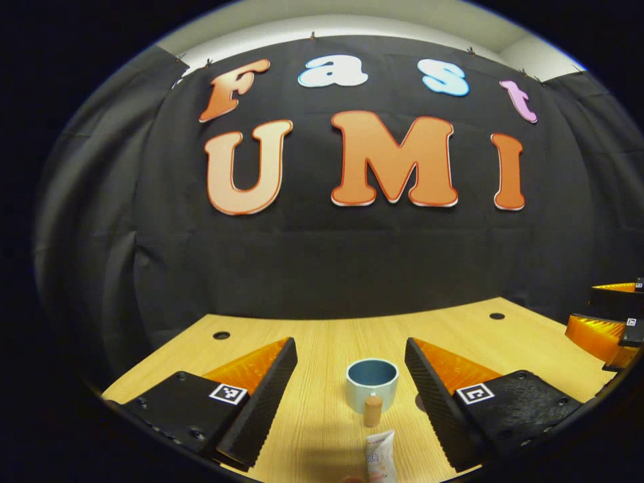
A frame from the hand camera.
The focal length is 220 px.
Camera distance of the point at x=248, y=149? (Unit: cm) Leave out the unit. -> 59.8
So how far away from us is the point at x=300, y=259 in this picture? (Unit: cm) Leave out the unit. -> 62.3
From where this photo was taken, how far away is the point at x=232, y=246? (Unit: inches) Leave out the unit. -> 25.5
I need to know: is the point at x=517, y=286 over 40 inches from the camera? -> no
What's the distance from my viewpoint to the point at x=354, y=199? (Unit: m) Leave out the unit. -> 0.572
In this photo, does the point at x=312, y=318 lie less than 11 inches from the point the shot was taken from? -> no
